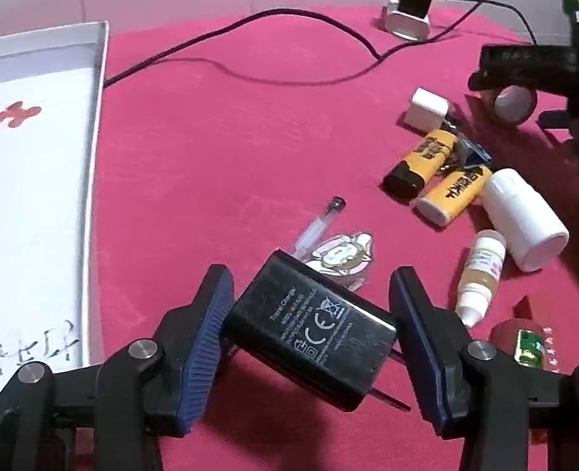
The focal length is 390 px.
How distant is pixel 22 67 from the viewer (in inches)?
10.01

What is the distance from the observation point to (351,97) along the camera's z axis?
30.2cm

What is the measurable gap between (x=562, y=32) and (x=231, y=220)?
1298mm

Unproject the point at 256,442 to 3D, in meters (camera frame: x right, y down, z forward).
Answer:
(-0.013, 0.080, 0.135)

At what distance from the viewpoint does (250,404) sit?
14.5 cm

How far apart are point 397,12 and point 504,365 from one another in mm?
446

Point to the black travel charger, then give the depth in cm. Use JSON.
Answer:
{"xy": [314, 332], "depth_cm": 9.8}

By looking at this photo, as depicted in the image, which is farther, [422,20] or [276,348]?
[422,20]

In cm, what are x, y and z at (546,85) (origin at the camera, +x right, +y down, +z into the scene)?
(17.7, -9.8, 21.3)

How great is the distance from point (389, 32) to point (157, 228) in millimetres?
381

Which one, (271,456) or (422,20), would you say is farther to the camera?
(422,20)

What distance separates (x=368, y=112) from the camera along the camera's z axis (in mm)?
291

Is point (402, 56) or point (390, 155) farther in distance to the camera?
point (402, 56)

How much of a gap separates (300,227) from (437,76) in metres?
0.26

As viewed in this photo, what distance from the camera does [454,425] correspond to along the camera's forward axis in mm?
65

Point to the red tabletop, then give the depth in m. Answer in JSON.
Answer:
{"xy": [250, 122], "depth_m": 0.262}

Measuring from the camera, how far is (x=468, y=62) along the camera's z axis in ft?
1.31

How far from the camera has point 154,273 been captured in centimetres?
17.6

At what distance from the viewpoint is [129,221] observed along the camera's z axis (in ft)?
0.63

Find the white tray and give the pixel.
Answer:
(89, 122)
